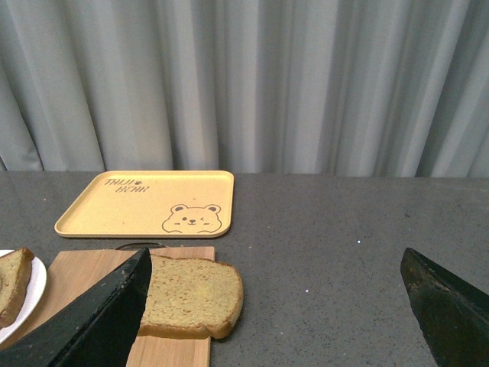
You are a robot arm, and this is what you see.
1. Work out how far the gripper fingertips are from the plate near x=36, y=286. A rough figure will do. Don't use digits.
forty-one centimetres
